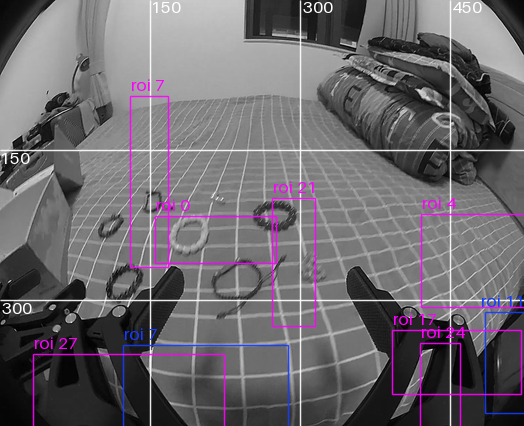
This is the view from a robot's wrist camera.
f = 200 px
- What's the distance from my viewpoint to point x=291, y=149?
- 62.0 cm
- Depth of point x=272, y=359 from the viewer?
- 16.9 cm
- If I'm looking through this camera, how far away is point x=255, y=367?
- 16.0 cm
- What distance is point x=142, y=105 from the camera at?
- 101.3 cm
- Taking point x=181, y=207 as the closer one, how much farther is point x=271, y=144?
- 29.4 cm
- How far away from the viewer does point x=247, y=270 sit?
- 26.0 cm
